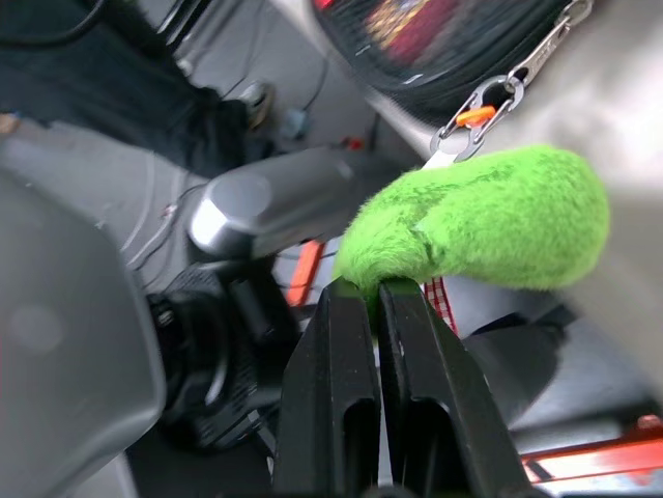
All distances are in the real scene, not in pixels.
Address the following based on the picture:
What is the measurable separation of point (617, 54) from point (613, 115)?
22 mm

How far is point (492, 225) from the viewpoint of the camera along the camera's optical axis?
80mm

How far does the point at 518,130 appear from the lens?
0.509 ft

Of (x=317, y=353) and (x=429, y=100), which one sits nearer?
(x=317, y=353)

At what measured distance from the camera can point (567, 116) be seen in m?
0.151

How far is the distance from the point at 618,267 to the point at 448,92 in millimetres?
87

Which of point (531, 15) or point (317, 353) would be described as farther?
point (531, 15)

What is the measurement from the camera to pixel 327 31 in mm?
191

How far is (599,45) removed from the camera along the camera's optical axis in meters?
0.148

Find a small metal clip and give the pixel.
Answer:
[480, 102]

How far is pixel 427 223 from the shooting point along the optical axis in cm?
8.3

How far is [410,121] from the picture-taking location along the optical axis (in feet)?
0.569

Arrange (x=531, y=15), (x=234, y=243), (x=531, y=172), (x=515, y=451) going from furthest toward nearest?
(x=234, y=243) > (x=531, y=15) > (x=531, y=172) > (x=515, y=451)

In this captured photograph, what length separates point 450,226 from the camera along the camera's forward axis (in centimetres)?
8.1

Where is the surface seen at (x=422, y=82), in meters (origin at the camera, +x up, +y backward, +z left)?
(0.065, -0.160, -0.038)

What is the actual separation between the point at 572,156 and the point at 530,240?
0.064 feet

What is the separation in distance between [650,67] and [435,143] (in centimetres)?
7.6

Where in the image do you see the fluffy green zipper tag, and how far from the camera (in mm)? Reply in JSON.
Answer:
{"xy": [487, 218], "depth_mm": 80}

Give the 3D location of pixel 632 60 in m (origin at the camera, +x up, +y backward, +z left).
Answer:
(0.067, -0.144, -0.109)
